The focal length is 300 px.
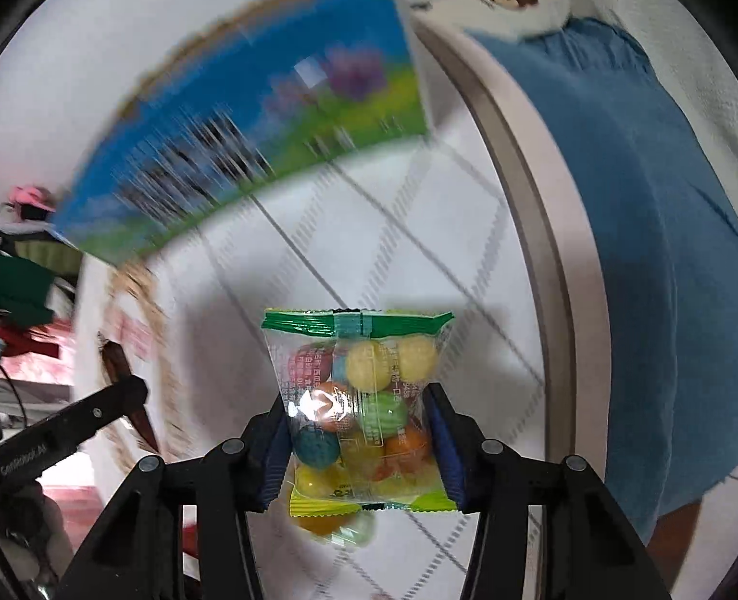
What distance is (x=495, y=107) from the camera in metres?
0.171

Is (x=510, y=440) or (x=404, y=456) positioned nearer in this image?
(x=404, y=456)

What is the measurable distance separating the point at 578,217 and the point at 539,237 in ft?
0.105

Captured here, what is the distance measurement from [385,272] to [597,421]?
0.165 metres

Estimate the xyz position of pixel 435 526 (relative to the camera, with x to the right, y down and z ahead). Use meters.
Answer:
(0.045, 0.147, 0.150)

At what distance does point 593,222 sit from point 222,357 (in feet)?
0.929

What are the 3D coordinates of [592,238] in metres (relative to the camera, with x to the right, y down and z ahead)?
(0.135, -0.038, 0.140)

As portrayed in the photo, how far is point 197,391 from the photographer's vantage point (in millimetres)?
221

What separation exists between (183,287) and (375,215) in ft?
0.639

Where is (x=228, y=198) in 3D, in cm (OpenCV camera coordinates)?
(-12.1, -8.9, 22.7)

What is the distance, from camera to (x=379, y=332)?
105 millimetres

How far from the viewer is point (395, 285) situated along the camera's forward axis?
0.180m

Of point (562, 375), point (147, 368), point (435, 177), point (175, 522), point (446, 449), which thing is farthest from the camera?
point (147, 368)

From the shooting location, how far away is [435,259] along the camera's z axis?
0.576ft

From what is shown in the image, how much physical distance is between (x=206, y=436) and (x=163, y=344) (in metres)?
0.107

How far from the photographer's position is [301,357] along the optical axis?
0.102 metres

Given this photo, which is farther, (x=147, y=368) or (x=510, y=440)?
(x=147, y=368)

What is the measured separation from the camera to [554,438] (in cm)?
13.6

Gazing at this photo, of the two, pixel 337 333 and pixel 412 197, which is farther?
pixel 412 197

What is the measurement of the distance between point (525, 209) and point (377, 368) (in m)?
0.137

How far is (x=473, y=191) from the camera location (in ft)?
0.566

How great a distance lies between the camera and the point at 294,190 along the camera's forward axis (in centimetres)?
21.3

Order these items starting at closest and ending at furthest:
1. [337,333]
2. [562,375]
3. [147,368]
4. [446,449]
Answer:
1. [446,449]
2. [337,333]
3. [562,375]
4. [147,368]
